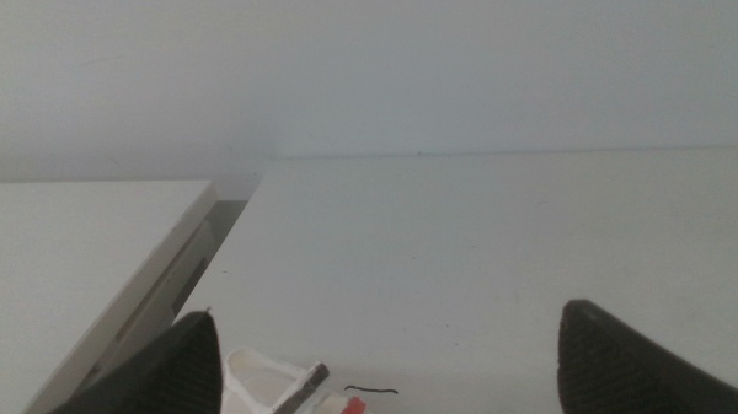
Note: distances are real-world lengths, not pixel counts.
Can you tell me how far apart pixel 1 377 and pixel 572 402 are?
401 millimetres

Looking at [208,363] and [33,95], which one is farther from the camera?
[33,95]

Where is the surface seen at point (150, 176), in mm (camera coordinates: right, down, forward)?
(-273, -38, 702)

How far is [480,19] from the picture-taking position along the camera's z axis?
1.836 feet

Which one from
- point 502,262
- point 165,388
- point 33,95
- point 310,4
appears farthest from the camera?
point 33,95

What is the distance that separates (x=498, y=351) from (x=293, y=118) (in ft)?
1.249

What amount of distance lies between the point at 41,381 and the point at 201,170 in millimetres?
356

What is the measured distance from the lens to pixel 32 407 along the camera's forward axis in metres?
0.356

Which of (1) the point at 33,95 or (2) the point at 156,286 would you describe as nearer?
(2) the point at 156,286

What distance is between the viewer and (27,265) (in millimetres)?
506

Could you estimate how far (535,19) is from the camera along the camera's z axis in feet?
1.818

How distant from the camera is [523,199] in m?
0.534

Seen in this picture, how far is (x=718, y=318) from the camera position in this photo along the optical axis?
0.371 m

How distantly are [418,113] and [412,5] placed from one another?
0.376 ft

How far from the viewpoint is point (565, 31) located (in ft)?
1.826

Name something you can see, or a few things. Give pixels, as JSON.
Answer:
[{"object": "shoe", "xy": [260, 378]}]

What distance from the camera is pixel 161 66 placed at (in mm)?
627

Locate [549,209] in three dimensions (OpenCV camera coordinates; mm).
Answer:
(167, 2, 514)
